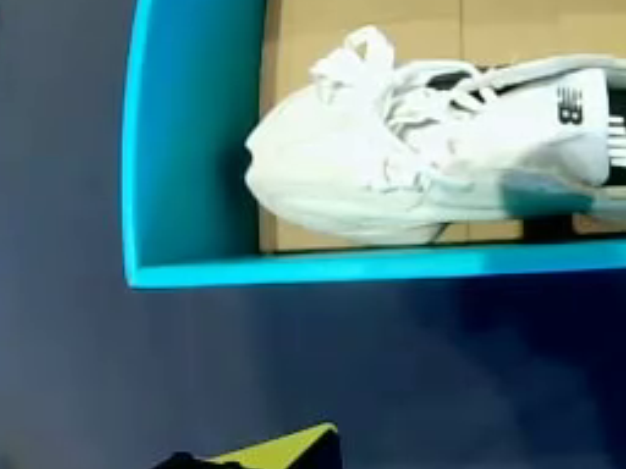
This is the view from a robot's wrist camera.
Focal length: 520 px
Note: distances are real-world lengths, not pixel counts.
(1) Please compute the straight-line distance between the point at 101,357 and the point at 343,247. Answer in a sentence.
Solution: The estimated distance from the point at 343,247 to the point at 101,357 is 25.4 cm.
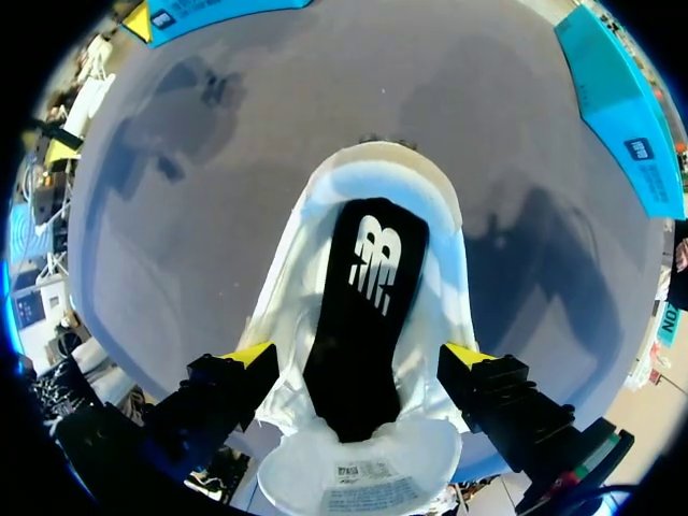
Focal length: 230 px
(2) Please compute the straight-line distance between the point at 486,268 and the black insole near 366,291. Answer in a sentence.
Solution: The estimated distance from the black insole near 366,291 to the point at 486,268 is 11.9 cm.
